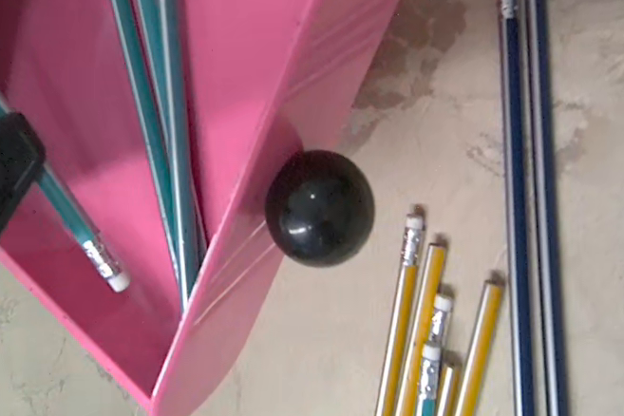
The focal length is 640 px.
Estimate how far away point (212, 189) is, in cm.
22.7
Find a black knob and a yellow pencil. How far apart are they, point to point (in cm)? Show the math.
Black knob: pixel (318, 202), depth ≈ 17.4 cm
Yellow pencil: pixel (413, 221), depth ≈ 27.2 cm
Difference across the image ≈ 5.5 cm
Depth difference = 27.2 − 17.4 = 9.8 cm
Straight-line distance = √(difference across the image² + depth difference²) = √(5.5² + 9.8²) = 11.2 cm
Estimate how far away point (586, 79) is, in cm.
22.7
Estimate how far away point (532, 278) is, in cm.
23.5
